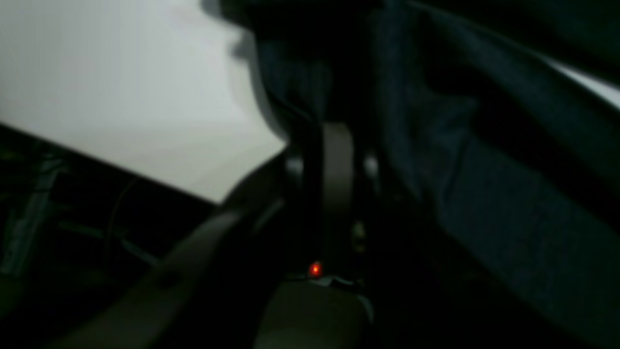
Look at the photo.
camera depth of the surface at 4,31: 11.3 cm
depth to the surface at 599,261: 11.6 cm
the surface at 0,44 camera distance: 11.3 cm
depth to the surface at 551,60: 11.9 cm
the surface at 382,22 depth from viewpoint: 10.4 cm
viewer distance to the surface at 287,52: 11.1 cm
the surface at 617,31 depth: 11.4 cm
distance the surface at 599,261 to the surface at 551,60: 7.0 cm
